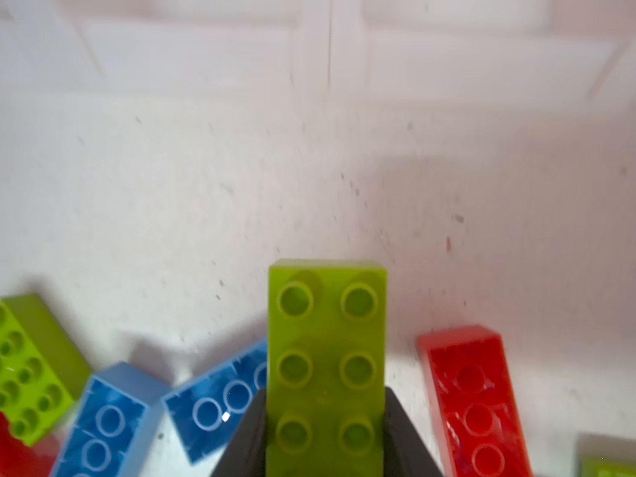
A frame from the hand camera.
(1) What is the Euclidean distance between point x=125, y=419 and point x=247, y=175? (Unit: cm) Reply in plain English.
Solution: Measured point to point, point x=125, y=419 and point x=247, y=175 are 12.4 centimeters apart.
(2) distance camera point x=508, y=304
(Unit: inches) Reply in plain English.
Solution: From the lens, point x=508, y=304 is about 5.9 inches away.
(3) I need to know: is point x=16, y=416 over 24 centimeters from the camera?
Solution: no
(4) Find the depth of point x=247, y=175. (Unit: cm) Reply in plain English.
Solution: From the lens, point x=247, y=175 is about 16.3 centimeters away.
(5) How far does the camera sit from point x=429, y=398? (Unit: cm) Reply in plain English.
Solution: The range from the camera to point x=429, y=398 is 15.2 centimeters.
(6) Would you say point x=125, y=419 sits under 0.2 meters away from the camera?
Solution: yes
